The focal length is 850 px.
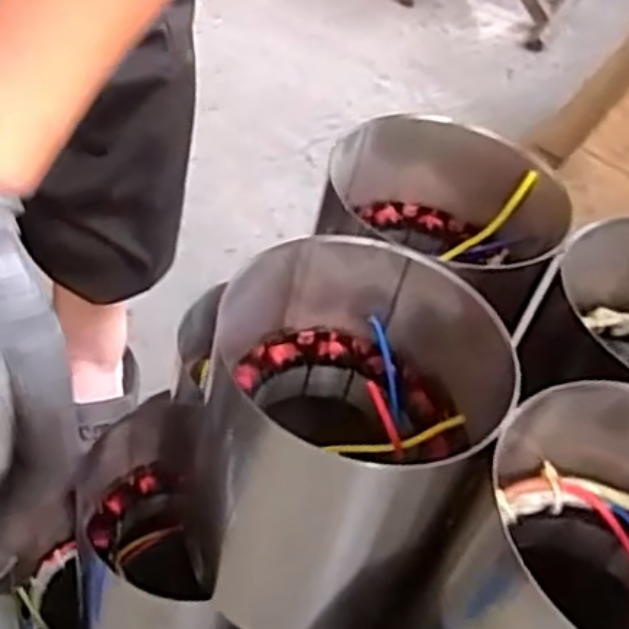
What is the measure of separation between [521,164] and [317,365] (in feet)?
0.52

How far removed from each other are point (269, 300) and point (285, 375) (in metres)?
0.04

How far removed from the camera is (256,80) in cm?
135.0

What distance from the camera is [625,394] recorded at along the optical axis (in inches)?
14.56

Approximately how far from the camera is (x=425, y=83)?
139.0 centimetres

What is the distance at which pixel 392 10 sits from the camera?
1.55 meters

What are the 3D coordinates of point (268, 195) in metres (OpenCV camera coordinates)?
(-0.066, -0.163, 1.149)

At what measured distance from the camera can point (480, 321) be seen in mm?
386

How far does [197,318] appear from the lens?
566 millimetres

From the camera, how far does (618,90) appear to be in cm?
119.3

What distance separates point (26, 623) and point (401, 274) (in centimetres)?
41.5

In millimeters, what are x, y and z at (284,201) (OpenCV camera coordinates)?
(-44, -155, 1144)

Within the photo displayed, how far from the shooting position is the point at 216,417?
38.6 cm

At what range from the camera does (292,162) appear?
120.9cm

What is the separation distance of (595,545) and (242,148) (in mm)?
882

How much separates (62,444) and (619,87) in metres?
1.04

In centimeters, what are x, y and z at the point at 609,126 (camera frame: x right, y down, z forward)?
(38.3, -25.4, 118.4)
